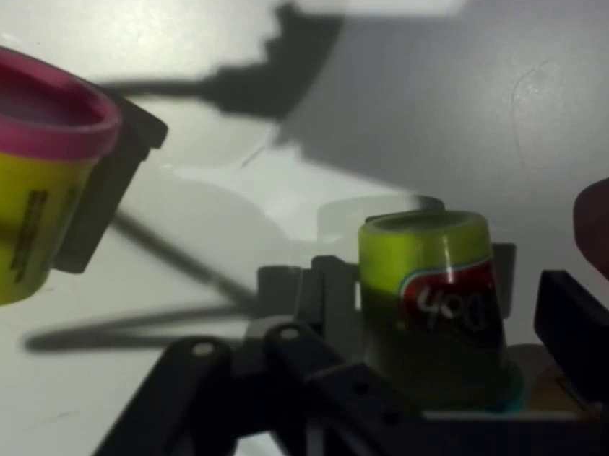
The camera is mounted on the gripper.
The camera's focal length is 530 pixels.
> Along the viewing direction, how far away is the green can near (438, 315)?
It's 137 millimeters away.
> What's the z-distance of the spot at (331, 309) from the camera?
Close to 181 millimeters.
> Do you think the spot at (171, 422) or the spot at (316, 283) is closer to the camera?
The spot at (171, 422) is closer to the camera.
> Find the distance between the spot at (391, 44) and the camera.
Looks like 157 millimeters.
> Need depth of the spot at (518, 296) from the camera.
Somewhere near 181 millimeters.
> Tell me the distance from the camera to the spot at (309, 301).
The depth is 140 millimeters.
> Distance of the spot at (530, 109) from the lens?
163 millimeters, roughly.
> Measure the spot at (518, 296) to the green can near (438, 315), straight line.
It comes to 59 millimeters.
